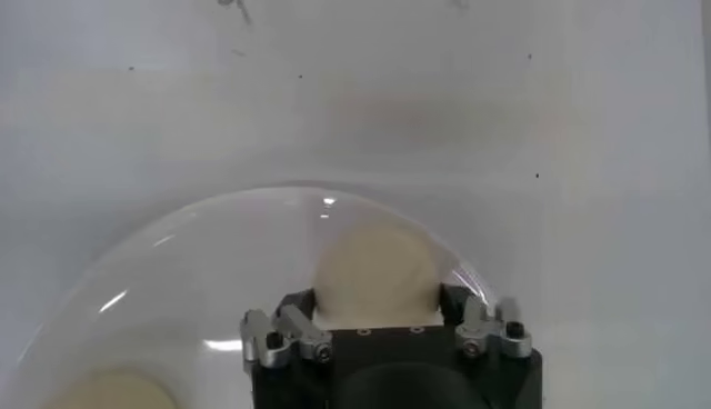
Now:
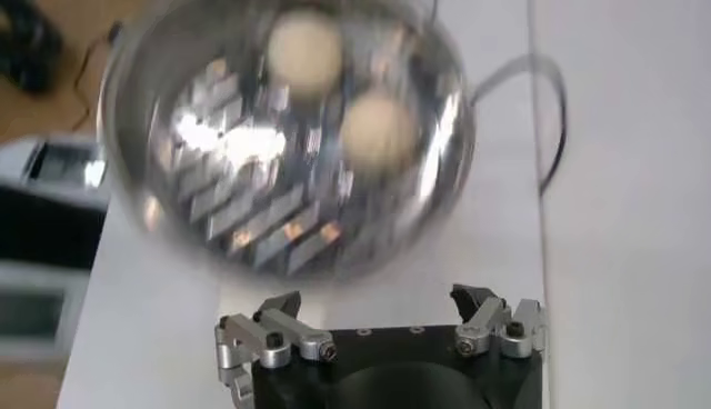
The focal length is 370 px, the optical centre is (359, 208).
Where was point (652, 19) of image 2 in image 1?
out of view
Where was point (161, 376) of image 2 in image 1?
[54, 107]
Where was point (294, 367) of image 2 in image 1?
on the gripper
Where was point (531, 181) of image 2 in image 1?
out of view
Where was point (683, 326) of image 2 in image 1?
out of view
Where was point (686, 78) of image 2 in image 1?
out of view
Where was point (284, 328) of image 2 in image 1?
on the gripper
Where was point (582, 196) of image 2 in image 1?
out of view
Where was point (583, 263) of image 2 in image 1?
out of view
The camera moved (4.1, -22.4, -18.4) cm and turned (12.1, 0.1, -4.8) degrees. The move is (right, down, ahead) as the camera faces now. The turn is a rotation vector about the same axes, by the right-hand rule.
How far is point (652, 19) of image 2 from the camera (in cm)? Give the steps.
In image 1: out of view, so can't triangulate
Estimated depth ~ 62.4 cm
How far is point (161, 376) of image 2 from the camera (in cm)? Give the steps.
In image 1: (54, 107)
Lens distortion: small
With the camera's turn undone = (54, 107) rotated by (-12.1, -0.1, 4.8) degrees = (71, 163)
Parallax in y = 163 - 376 = -213 px
Pixels from centre = 163 - 208 = -45 px
Depth = (focal length * move down - pixels from centre * move ahead) / parallax = (370 * (-22.4) - (-45) * (-18.4)) / (-213) = (-8288 - 828) / (-213) = -9116 / (-213) = 42.8 cm
